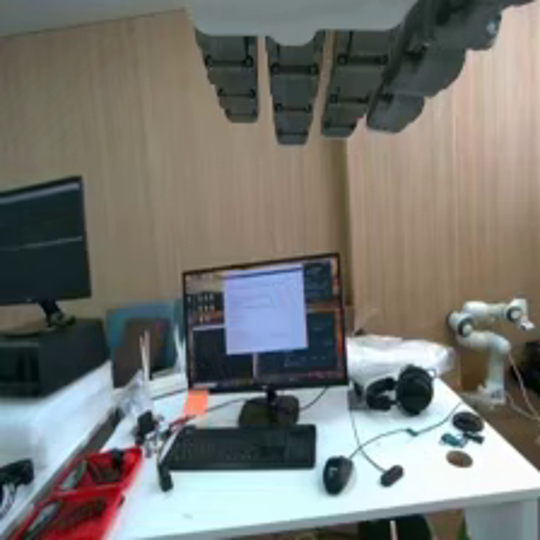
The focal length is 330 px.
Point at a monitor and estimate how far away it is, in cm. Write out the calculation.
Pixel: (271, 326)
Edge pixels: (187, 339), (343, 323)
Size in the image = √((343 - 187)² + (339 - 323)²) = 157 px
Physical size ≈ 52.7 cm
Depth = focal length · physical size / size in the image = 330 · 52.7 / 157 = 110.8 cm
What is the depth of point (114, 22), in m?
2.68
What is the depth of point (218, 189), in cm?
271.5
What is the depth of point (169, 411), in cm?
123.5
